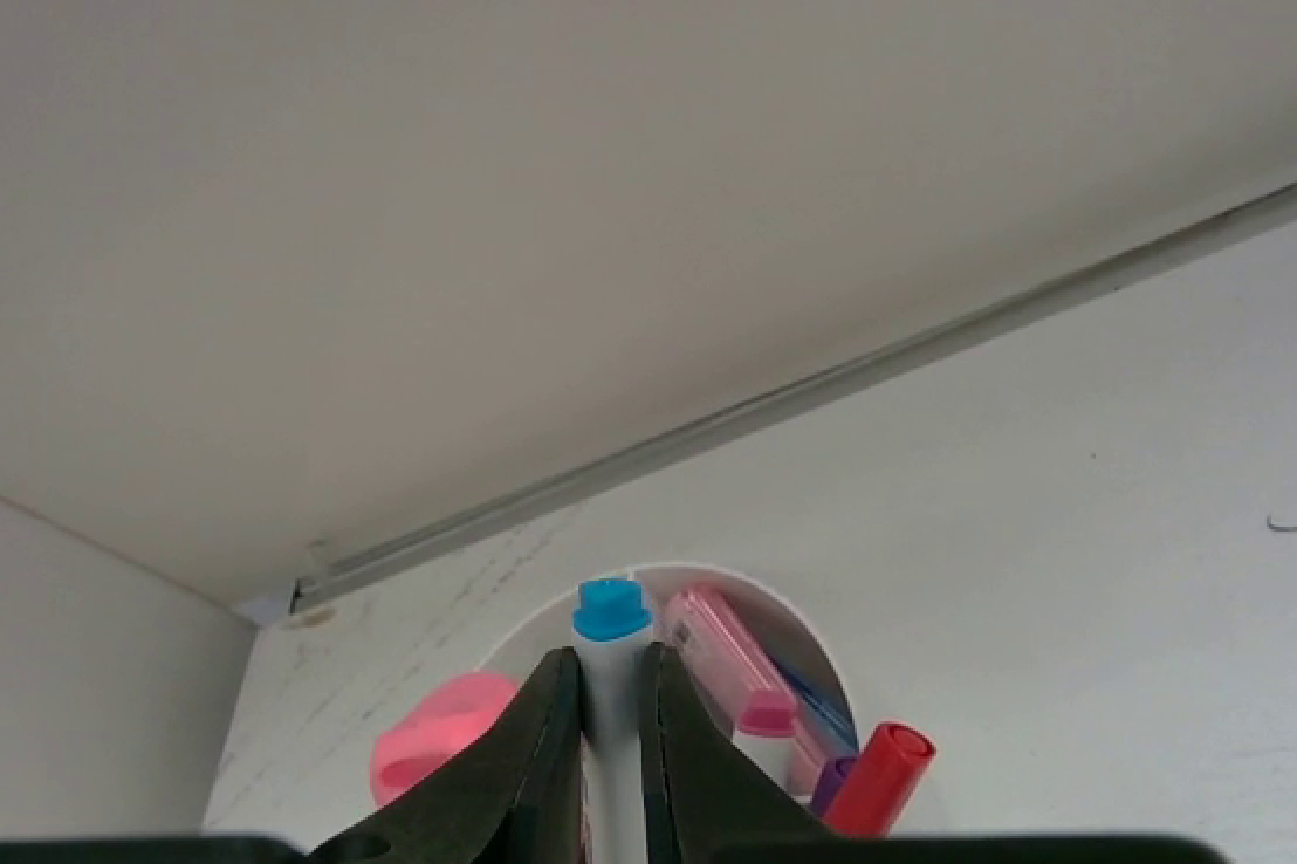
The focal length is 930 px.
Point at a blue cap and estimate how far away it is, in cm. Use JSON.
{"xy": [612, 612], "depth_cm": 14.0}
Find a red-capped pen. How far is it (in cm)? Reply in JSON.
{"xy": [897, 752], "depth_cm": 17.4}
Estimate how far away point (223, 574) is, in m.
0.579
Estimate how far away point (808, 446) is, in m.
0.393
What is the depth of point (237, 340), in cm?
41.7
